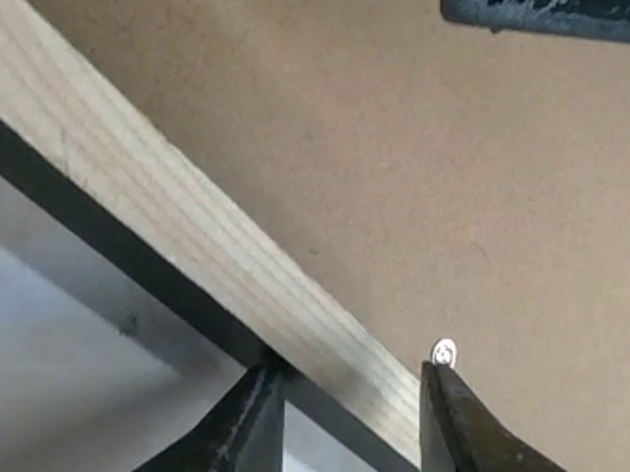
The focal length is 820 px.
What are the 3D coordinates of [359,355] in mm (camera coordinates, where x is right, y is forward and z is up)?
(8, 152, -22)

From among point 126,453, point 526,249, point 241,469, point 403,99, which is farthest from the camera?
point 526,249

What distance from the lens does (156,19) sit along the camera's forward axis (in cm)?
13.0

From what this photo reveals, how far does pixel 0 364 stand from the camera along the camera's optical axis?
0.127m

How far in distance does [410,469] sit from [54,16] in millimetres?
112

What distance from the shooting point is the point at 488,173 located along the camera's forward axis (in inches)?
7.48

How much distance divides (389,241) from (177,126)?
0.055 metres

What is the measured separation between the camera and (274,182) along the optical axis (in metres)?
0.147

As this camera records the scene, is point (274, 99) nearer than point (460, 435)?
No

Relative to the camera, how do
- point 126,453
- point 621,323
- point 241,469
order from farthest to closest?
point 621,323
point 126,453
point 241,469

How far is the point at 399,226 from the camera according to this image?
6.68 inches

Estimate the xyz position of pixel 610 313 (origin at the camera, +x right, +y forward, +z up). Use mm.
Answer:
(85, 232, -22)

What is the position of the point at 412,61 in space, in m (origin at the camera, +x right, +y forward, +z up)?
(0.020, 0.170, 0.036)

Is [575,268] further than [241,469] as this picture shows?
Yes

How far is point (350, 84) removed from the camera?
0.521 feet

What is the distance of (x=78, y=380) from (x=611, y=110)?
0.163 m

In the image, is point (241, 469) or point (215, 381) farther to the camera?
point (215, 381)

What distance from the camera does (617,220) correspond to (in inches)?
9.10

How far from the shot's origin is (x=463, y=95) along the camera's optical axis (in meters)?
0.182

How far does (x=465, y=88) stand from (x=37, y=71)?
0.102m

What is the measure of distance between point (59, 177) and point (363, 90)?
0.068m

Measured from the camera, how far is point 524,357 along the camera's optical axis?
0.204 m
